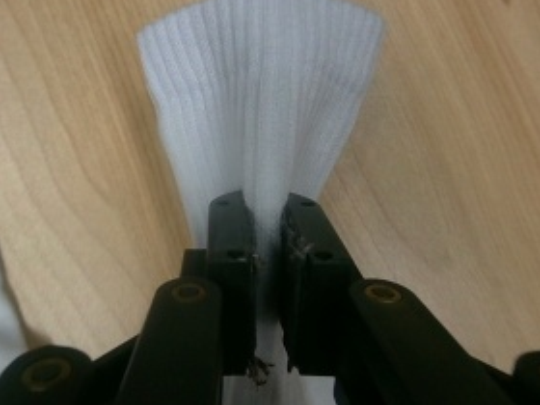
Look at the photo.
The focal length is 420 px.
Input: Which is the closer of the two, the ribbed cuff near (x=265, y=85) or the spot at (x=442, y=280)?
Output: the ribbed cuff near (x=265, y=85)
Input: If I'm looking through this camera, how far away is the spot at (x=132, y=323), in cm?
Output: 13.1 cm
Input: From this vantage point, how far off is the spot at (x=431, y=255), in cm?
Output: 15.0 cm
Input: Which sits in front relative to the camera, the spot at (x=193, y=184) or the spot at (x=459, y=134)?
Output: the spot at (x=193, y=184)
Input: Roughly how far is the ribbed cuff near (x=265, y=85) from the spot at (x=132, y=323) in the actual scene, in cm?
Output: 8.5 cm
Input: How far from the spot at (x=155, y=8) is the spot at (x=378, y=53), in cm?
Output: 7.2 cm
Input: If I'm looking through this camera, how far away is the spot at (x=378, y=53), in cm?
Output: 11.7 cm
Input: From the camera, how far is the spot at (x=155, y=8), in cm?
Output: 13.4 cm
